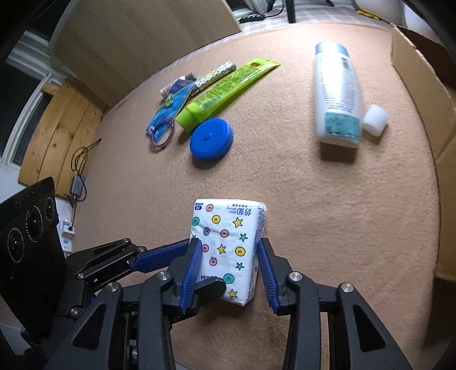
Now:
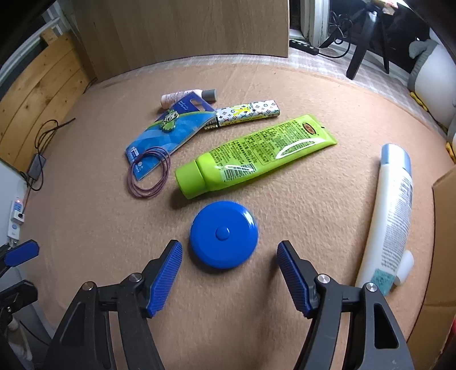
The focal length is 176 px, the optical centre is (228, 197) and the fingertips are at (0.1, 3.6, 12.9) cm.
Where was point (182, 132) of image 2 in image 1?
[178, 102]
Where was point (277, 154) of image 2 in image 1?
[233, 85]
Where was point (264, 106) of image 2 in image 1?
[224, 66]
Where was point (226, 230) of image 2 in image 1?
[210, 133]
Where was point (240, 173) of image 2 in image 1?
[212, 102]
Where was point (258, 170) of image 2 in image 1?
[223, 97]
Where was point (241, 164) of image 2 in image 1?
[212, 98]
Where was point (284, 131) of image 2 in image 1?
[238, 72]
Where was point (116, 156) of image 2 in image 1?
[140, 138]
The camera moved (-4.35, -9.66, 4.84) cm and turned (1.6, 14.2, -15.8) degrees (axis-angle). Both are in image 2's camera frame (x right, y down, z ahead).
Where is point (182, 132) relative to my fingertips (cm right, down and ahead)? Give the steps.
Same point in image 1: (178, 102)
Lens distortion: too large to triangulate
Estimated depth ~ 17.0 cm
Right of the camera ~ -4.8 cm
Down from the camera ~ -6.7 cm
Offset = (right, down, depth) - fingertips = (-4.8, -6.7, 17.0) - (0.1, 3.6, 12.9) = (-4.9, -10.3, 4.1) cm
Between the fingers? no
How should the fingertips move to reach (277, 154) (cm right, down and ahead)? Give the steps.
Same point in image 1: (233, 85)
Lens distortion: too large to triangulate
Estimated depth ~ 14.1 cm
Right of the camera ~ 4.1 cm
Down from the camera ~ -3.6 cm
Offset = (right, down, depth) - fingertips = (4.1, -3.6, 14.1) - (0.1, 3.6, 12.9) = (4.0, -7.2, 1.2) cm
Between the fingers? no
